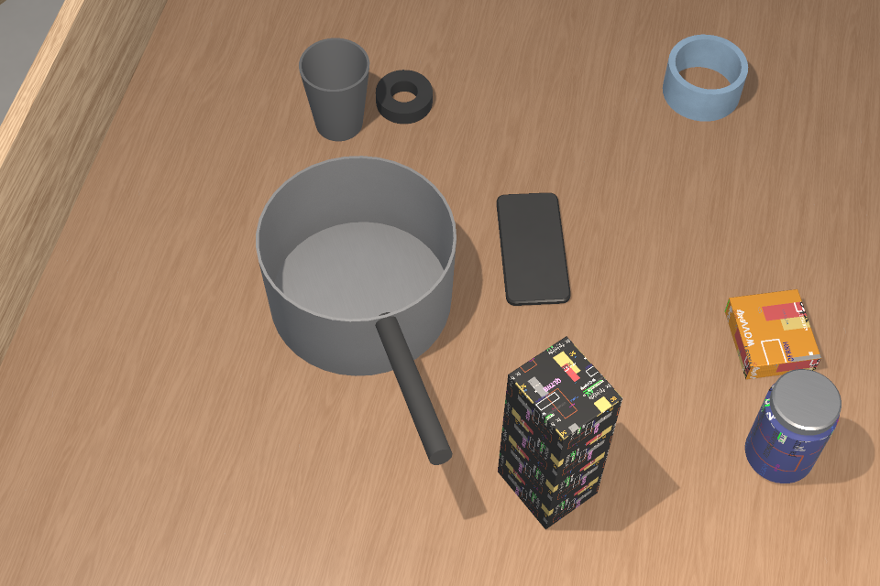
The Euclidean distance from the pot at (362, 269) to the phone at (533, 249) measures 19 cm.
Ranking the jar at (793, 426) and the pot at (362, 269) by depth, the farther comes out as the pot.
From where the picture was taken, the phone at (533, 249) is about 148 cm away.
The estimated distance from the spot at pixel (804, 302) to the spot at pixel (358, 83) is 53 cm.
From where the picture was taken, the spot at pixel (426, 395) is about 124 cm away.
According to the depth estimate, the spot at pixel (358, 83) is 148 cm from the camera.
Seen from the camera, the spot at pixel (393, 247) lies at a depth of 148 cm.
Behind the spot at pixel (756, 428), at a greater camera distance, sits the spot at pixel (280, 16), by 36 cm.
